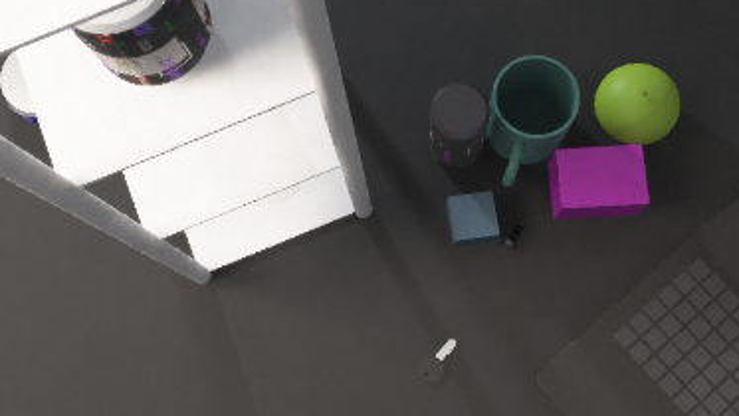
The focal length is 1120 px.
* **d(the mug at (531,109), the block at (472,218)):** 13.7 centimetres
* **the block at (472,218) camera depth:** 107.4 centimetres
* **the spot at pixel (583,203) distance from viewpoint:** 104.8 centimetres
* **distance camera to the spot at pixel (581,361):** 107.8 centimetres
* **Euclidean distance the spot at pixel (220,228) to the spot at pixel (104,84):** 45.2 centimetres
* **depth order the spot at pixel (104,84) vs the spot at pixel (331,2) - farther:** The spot at pixel (331,2)
